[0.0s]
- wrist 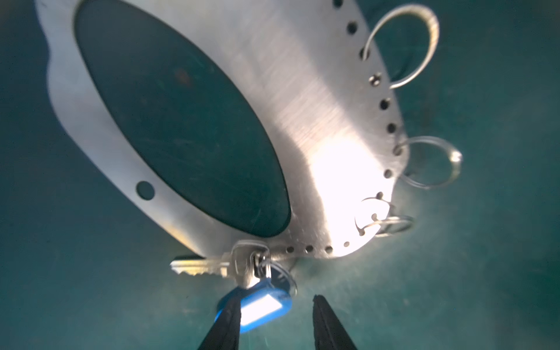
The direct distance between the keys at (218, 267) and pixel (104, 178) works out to 6.8 centimeters.
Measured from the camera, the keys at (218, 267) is 10.6 centimeters away.
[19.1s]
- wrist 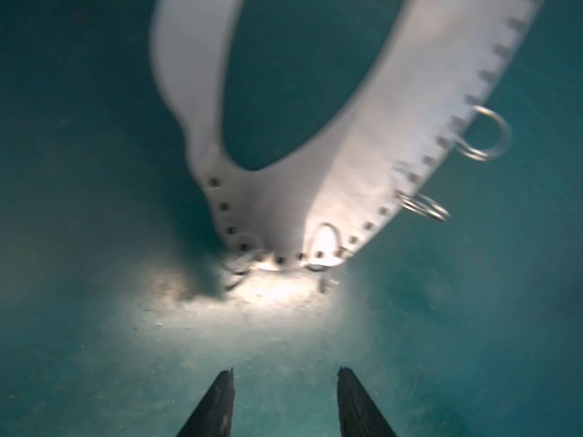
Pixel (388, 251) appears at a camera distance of 13.2 centimeters.
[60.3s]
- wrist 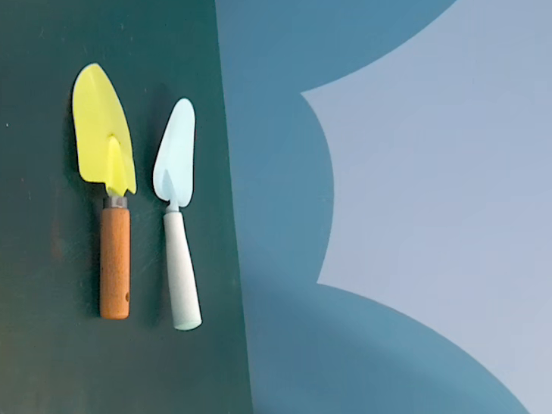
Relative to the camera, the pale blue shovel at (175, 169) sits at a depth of 48.9 centimeters.
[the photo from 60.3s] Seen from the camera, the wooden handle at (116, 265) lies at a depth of 36.7 centimeters.
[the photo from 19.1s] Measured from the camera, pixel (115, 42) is 8.0 centimeters away.
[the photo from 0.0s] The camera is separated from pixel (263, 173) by 9.2 centimeters.
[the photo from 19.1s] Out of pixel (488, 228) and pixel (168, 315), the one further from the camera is pixel (488, 228).
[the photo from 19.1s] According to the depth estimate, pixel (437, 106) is 11.5 centimeters from the camera.
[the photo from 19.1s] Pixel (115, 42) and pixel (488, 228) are 19.1 centimeters apart.
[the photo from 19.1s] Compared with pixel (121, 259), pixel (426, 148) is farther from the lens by 2.3 centimeters.
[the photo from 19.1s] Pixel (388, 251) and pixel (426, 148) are 5.0 centimeters apart.
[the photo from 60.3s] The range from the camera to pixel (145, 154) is 46.2 centimeters.
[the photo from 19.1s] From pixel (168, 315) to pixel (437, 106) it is 15.0 centimeters.
